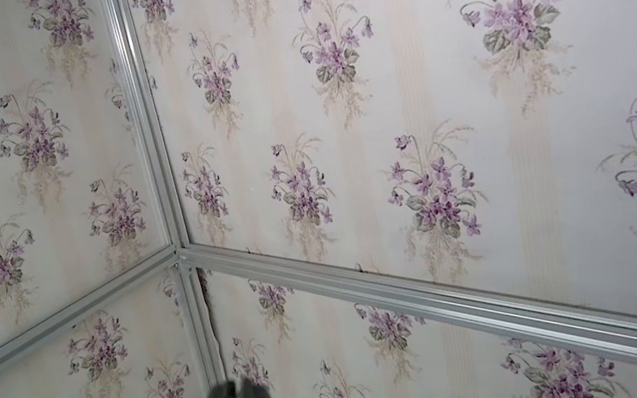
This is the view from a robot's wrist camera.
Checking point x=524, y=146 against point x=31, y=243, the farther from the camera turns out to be point x=31, y=243.
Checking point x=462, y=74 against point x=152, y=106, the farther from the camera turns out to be point x=152, y=106.
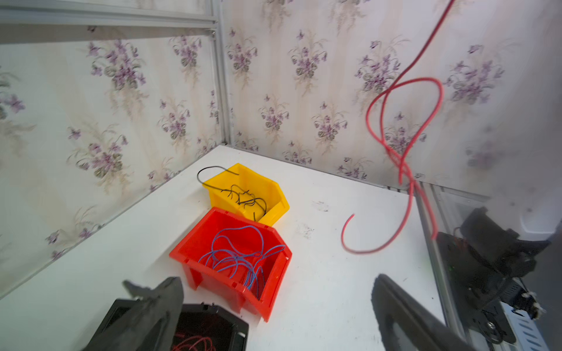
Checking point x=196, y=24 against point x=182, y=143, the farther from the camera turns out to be point x=182, y=143.
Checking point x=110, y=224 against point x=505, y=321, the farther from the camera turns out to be point x=110, y=224.
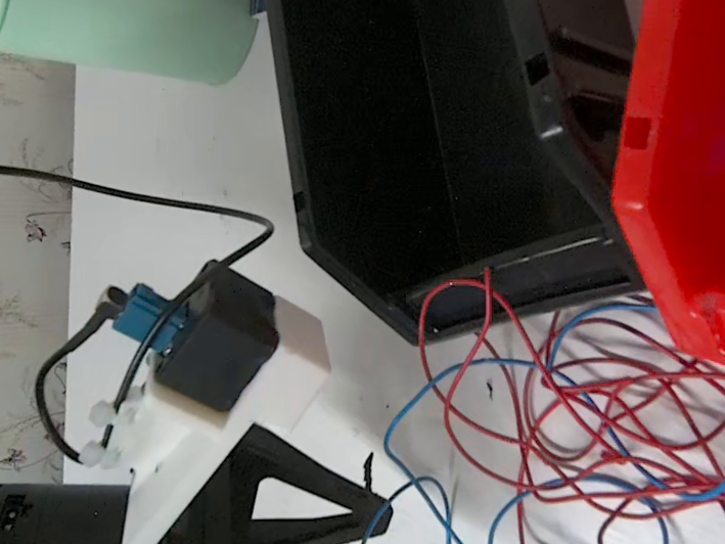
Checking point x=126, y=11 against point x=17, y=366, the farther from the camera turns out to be point x=17, y=366.
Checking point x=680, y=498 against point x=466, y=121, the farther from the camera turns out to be point x=466, y=121.
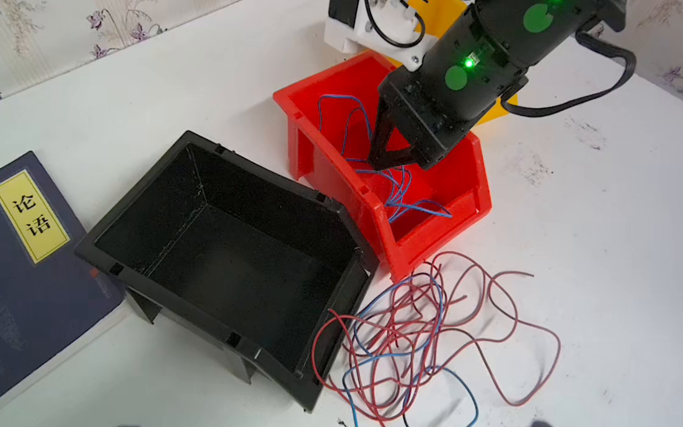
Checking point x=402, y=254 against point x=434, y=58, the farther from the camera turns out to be point x=402, y=254.
